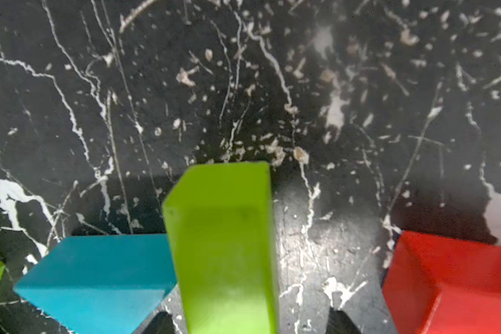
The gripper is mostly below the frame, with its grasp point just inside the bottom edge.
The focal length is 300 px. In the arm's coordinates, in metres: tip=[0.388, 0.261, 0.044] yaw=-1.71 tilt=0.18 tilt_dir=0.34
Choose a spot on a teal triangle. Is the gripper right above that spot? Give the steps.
Teal triangle: pixel (101, 281)
Where the gripper would land: (256, 325)
Offset right in the picture ≈ -0.049 m
Offset up in the picture ≈ 0.013 m
Picture right, in the arm's axes = (cos(yaw), sin(yaw)) = (cos(-1.71), sin(-1.71)) = (-0.139, -0.990)
Picture up, in the arm's axes = (-sin(yaw), cos(yaw)) = (0.990, -0.139)
Move = offset right × picture right + offset up × picture up = -0.049 × (-0.139, -0.990) + 0.013 × (0.990, -0.139) = (0.020, 0.047) m
New position = tip + move = (0.388, 0.261) + (0.020, 0.047) = (0.408, 0.308) m
Length of the move = √(0.020² + 0.047²) = 0.051 m
Lined up (within 0.02 m)? 0.051 ≥ 0.02, so no
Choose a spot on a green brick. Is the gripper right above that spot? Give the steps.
Green brick: pixel (218, 217)
Where the gripper would land: (256, 325)
Offset right in the picture ≈ -0.010 m
Offset up in the picture ≈ 0.039 m
Picture right, in the arm's axes = (cos(yaw), sin(yaw)) = (cos(-1.71), sin(-1.71)) = (-0.139, -0.990)
Picture up, in the arm's axes = (-sin(yaw), cos(yaw)) = (0.990, -0.139)
Move = offset right × picture right + offset up × picture up = -0.010 × (-0.139, -0.990) + 0.039 × (0.990, -0.139) = (0.040, 0.004) m
New position = tip + move = (0.388, 0.261) + (0.040, 0.004) = (0.428, 0.265) m
Length of the move = √(0.040² + 0.004²) = 0.040 m
Lined up (within 0.02 m)? 0.040 ≥ 0.02, so no
